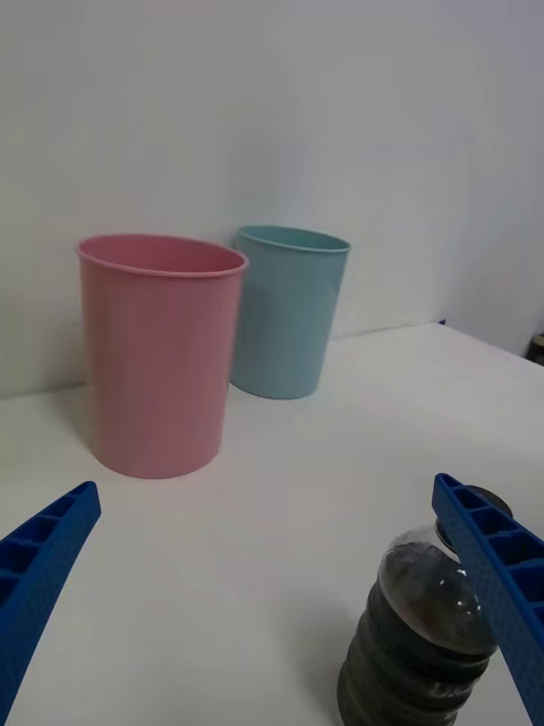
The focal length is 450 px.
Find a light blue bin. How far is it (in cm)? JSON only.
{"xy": [289, 293], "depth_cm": 58.3}
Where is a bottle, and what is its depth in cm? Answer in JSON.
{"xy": [422, 639], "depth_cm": 22.1}
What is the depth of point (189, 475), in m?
0.477
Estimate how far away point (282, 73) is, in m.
0.590
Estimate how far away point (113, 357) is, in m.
0.404
